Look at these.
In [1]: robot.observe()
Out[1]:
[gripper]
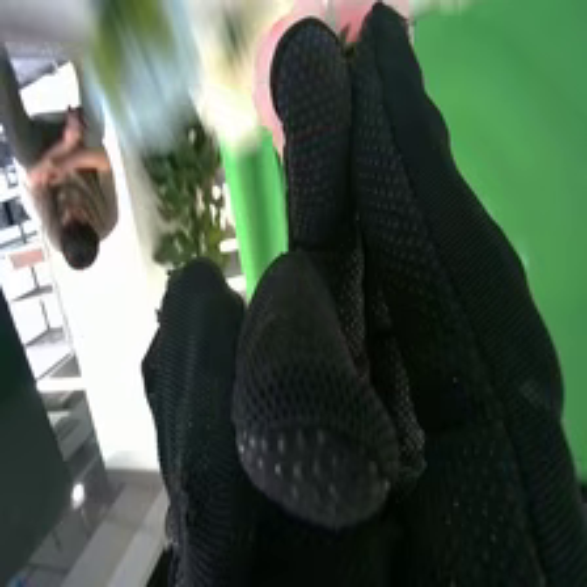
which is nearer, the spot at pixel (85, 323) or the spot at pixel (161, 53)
the spot at pixel (161, 53)

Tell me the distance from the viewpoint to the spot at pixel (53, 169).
approximately 1.75 meters

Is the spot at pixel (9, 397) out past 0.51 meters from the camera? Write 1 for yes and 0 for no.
1

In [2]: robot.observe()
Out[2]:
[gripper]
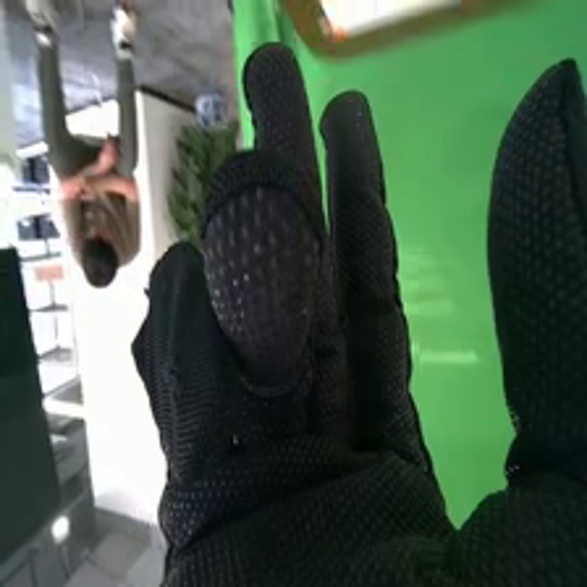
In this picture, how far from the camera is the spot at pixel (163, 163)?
approximately 2.68 meters

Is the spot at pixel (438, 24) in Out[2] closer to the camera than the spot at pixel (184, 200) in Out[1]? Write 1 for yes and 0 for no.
1

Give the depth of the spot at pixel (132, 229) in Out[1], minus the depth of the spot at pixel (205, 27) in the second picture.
0.66 meters

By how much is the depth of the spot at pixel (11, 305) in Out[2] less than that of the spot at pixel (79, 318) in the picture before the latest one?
2.34 meters

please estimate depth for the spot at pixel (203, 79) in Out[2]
approximately 2.58 meters

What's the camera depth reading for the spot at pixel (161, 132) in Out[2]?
approximately 2.66 meters

